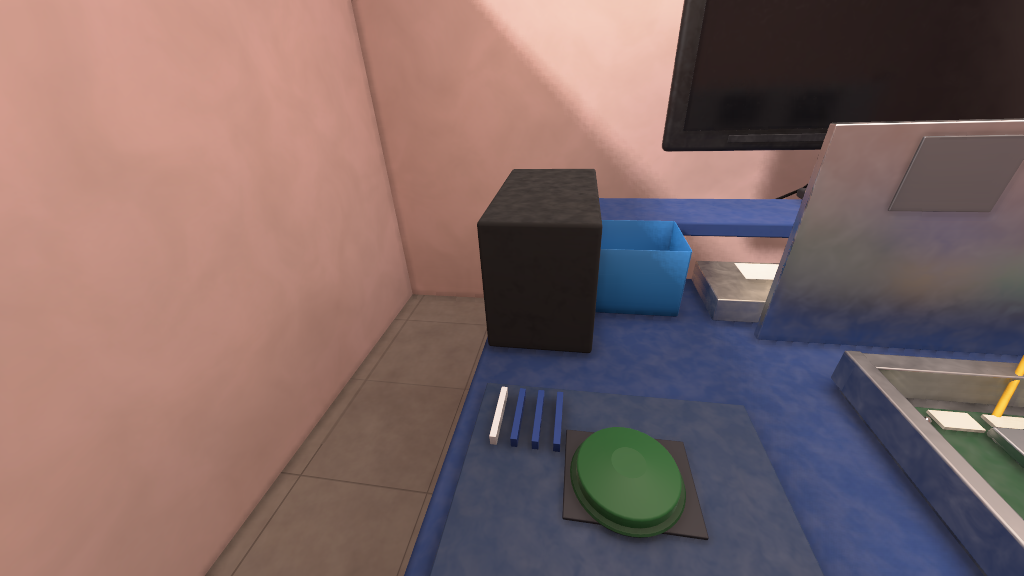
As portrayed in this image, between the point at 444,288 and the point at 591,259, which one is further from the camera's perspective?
the point at 444,288

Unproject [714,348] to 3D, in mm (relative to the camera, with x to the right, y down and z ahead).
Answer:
(647, 193, 1187)

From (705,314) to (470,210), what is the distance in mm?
1680

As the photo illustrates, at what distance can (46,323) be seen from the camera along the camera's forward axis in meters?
0.912

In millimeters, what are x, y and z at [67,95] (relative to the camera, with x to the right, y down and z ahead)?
(-1113, -482, 931)

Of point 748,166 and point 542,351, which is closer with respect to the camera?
point 542,351

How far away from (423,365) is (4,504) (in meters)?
1.545

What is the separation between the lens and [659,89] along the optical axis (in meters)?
2.017

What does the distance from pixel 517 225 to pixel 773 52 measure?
4.274 feet

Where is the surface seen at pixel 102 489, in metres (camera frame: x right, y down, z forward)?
(-1.144, 0.563, 1.038)

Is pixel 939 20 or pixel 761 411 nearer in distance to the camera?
pixel 761 411

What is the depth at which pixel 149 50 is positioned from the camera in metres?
1.102

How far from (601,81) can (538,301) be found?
155.4cm

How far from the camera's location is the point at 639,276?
1280mm

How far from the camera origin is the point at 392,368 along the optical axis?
2.256 meters

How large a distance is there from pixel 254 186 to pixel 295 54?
66.7cm

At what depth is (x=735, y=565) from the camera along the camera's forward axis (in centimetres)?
65.6

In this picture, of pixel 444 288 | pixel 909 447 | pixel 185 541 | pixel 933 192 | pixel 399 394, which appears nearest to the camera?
pixel 909 447

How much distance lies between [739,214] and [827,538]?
1.178 m

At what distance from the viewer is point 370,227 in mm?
2337

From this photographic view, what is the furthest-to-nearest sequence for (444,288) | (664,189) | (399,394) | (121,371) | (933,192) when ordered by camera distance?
(444,288) → (664,189) → (399,394) → (121,371) → (933,192)

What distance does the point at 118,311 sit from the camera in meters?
1.056

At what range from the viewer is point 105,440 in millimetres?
1040
